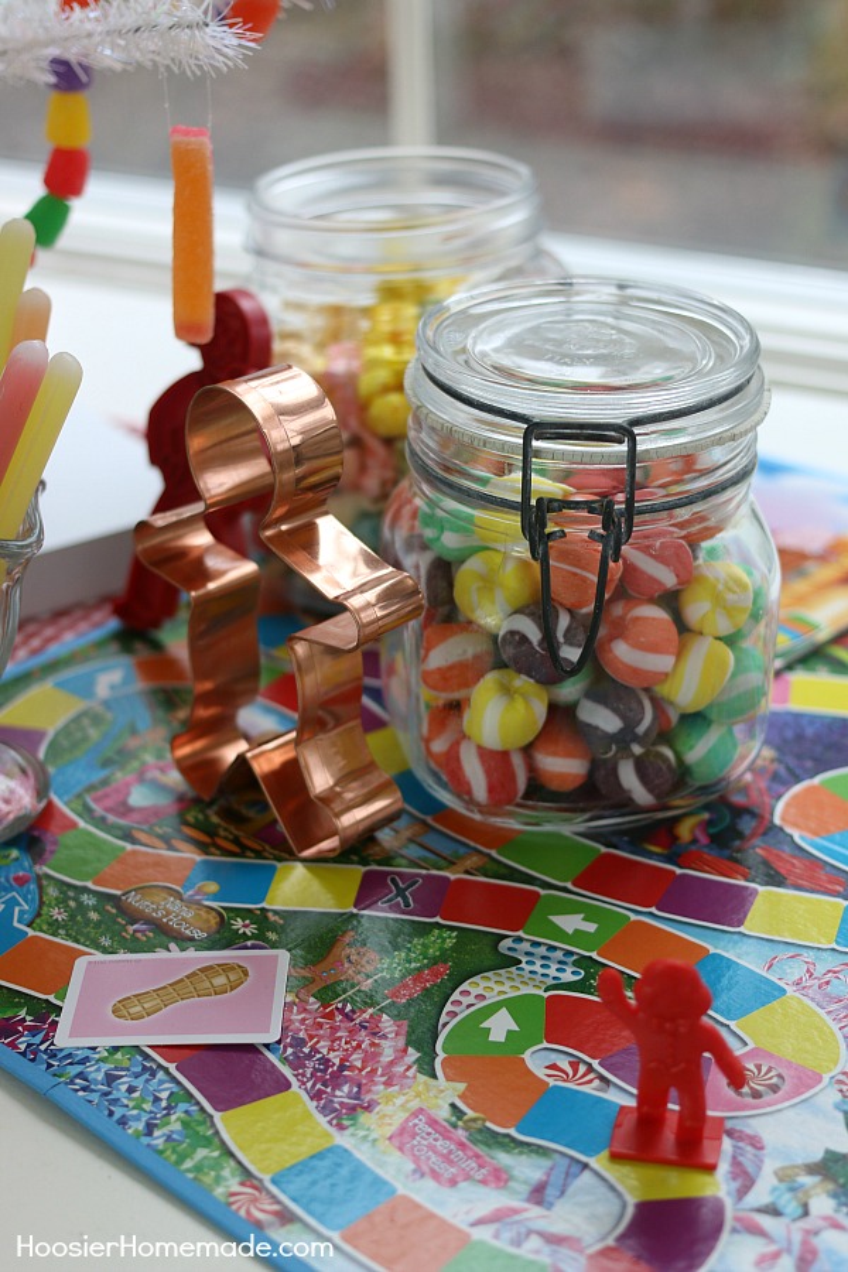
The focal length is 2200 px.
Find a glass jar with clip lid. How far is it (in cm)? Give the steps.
Location: (581, 554)
Opposite edges: (577, 826), (590, 279)
Size in pixels = sqrt((590 - 577)^2 + (826 - 279)^2) = 547 px
Actual size: about 11.7 cm
Distance = focal length * actual size / size in pixels = 2200 * 11.7 / 547 = 47.1 cm
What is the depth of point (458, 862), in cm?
47.8
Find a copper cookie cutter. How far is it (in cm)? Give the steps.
Location: (225, 612)
Opposite edges: (246, 379), (314, 854)
Size in pixels = sqrt((314 - 246)^2 + (854 - 379)^2) = 480 px
Actual size: about 10.5 cm
Distance = focal length * actual size / size in pixels = 2200 * 10.5 / 480 = 48.1 cm
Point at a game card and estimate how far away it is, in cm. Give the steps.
Location: (174, 999)
Opposite edges: (64, 1005), (284, 991)
Size in pixels = sqrt((284 - 64)^2 + (1005 - 991)^2) = 220 px
Actual size: about 4.4 cm
Distance = focal length * actual size / size in pixels = 2200 * 4.4 / 220 = 44.0 cm
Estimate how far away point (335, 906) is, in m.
0.466
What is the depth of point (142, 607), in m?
0.570
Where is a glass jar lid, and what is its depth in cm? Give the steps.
Location: (591, 359)
Opposite edges: (419, 348), (761, 373)
Size in pixels = sqrt((761 - 419)^2 + (373 - 348)^2) = 343 px
Actual size: about 7.4 cm
Distance = focal length * actual size / size in pixels = 2200 * 7.4 / 343 = 47.5 cm
